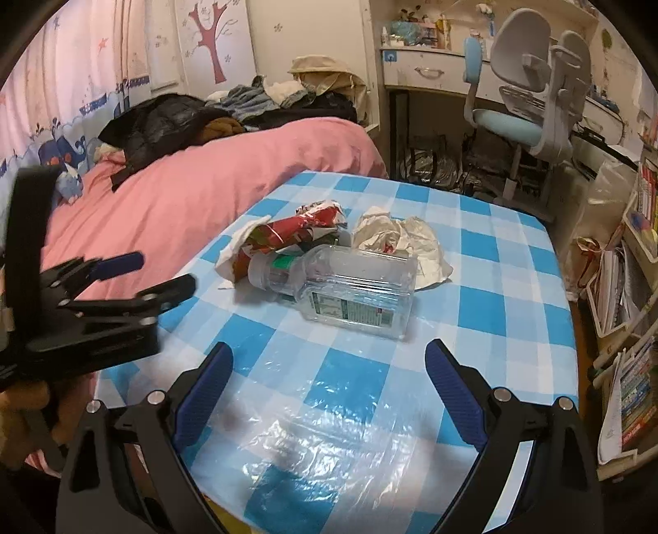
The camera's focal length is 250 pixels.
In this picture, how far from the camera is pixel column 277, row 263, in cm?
23.9 cm.
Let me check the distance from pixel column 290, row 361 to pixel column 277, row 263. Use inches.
3.7 in.
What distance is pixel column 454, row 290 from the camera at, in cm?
25.1 cm.
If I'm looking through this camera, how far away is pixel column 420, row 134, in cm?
140.6 cm.
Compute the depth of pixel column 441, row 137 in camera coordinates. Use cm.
131.6 cm.
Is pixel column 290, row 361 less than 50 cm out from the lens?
Yes.
